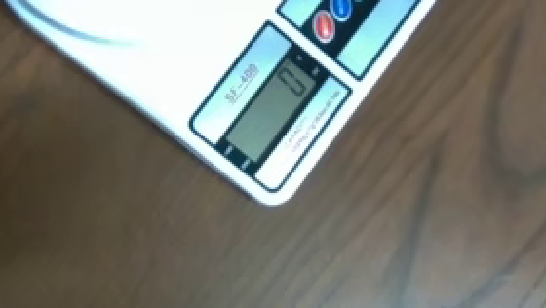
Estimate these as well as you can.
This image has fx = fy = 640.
The distance between the camera and point [533, 92] comes out to 35.8 centimeters.
The camera is separated from point [272, 147] by 31.3 centimeters.
A straight line from point [272, 147] to point [219, 94] would be 3.6 centimeters long.
The depth at point [219, 94] is 31.0 centimeters.
The direct distance between point [346, 84] and point [47, 190] works out to 15.8 centimeters.
The depth at point [47, 190] is 31.0 centimeters.
Judging by eye, point [69, 51] is 30.6 centimeters from the camera.
From the lens, point [346, 84] is about 32.7 centimeters away.
